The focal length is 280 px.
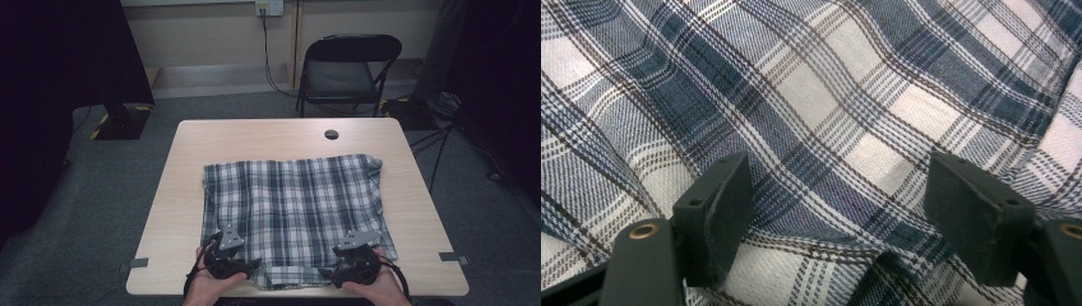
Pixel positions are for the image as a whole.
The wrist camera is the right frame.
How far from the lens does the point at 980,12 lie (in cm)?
17.7
